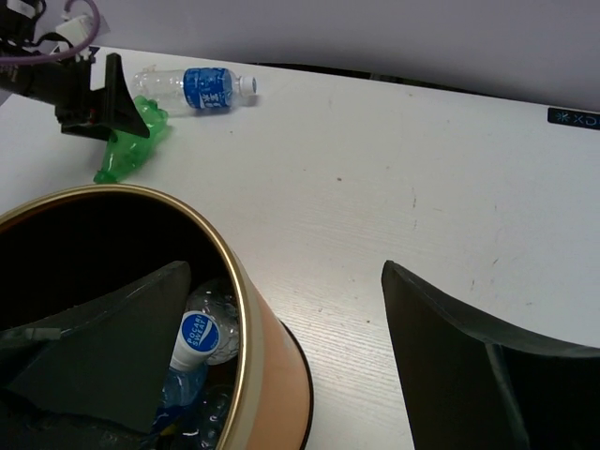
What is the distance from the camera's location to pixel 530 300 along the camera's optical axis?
1.399ft

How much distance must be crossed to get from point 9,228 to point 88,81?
0.327 metres

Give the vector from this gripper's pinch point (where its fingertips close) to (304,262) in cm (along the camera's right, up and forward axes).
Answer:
(1.1, -2.5, 33.6)

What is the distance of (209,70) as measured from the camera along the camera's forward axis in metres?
0.609

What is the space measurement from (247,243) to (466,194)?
0.309 meters

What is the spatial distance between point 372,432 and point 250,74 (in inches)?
23.93

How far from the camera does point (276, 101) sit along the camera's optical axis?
63.6cm

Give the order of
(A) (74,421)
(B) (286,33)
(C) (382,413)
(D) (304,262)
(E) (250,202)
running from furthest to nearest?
(B) (286,33)
(E) (250,202)
(D) (304,262)
(C) (382,413)
(A) (74,421)

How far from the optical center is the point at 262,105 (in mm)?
635

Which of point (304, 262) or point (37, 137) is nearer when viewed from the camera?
point (304, 262)

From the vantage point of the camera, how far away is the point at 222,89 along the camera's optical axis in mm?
603

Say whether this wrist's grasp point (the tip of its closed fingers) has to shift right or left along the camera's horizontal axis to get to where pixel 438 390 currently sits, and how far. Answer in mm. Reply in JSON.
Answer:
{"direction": "right", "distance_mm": 42}

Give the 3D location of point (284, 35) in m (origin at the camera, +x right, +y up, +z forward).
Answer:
(-0.028, 0.347, 0.647)

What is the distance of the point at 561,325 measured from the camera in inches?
16.13

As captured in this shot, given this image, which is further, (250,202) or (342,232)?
(250,202)

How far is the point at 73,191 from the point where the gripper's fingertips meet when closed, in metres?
0.182

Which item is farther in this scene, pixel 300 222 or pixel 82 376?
pixel 300 222

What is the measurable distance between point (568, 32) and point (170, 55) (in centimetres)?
67.7

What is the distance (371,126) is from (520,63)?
233mm

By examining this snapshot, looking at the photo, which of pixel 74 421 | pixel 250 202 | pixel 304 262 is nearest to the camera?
pixel 74 421

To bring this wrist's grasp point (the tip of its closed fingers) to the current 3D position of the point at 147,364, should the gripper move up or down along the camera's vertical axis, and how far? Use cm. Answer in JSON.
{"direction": "down", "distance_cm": 2.3}

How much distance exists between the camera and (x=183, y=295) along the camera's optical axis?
0.141m

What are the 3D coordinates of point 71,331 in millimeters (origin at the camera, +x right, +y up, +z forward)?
(-47, -21, 75)

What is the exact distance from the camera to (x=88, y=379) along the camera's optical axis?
7.6cm

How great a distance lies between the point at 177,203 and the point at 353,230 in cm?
30.9

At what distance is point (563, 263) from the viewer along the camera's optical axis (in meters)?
0.442

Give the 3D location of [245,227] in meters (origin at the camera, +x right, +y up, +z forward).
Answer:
(-0.078, 0.005, 0.521)
